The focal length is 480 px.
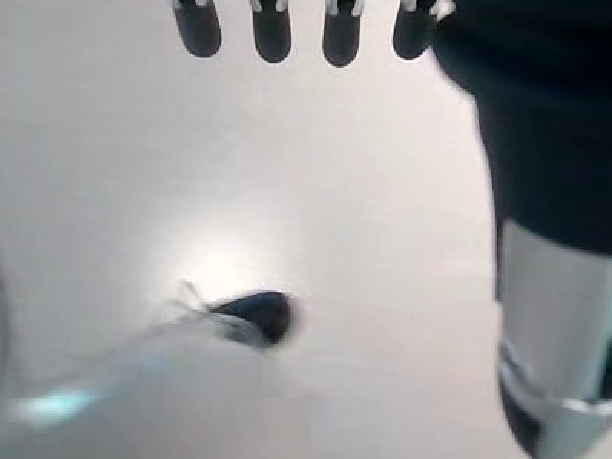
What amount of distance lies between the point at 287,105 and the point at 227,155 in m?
0.089

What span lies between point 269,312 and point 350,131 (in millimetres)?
216

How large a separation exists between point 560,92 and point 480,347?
47.7cm

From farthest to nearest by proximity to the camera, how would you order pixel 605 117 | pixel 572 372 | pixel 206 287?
1. pixel 206 287
2. pixel 572 372
3. pixel 605 117

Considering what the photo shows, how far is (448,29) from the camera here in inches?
2.43

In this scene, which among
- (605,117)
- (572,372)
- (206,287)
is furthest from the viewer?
(206,287)

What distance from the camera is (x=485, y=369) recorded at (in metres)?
0.476

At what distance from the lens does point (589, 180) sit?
5.1 cm

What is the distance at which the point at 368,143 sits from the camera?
526 millimetres

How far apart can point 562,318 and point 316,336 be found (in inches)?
16.37

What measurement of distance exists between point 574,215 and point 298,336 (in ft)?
1.402

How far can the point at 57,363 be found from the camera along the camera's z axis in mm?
443

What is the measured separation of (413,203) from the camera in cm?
51.3

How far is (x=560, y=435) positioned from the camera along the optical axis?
76 mm

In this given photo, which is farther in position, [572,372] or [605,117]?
[572,372]

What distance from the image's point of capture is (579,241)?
5.6 cm

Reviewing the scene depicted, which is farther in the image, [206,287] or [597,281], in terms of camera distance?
[206,287]

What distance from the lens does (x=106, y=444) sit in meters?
0.175

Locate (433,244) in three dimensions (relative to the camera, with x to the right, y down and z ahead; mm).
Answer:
(135, 16, 504)

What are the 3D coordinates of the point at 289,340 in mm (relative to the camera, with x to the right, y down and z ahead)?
(-15, 105, 465)

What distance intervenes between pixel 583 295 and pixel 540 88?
2.7 centimetres

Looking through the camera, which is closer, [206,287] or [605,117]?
[605,117]

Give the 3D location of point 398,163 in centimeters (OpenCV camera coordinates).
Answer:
(10.3, -7.3, 52.3)
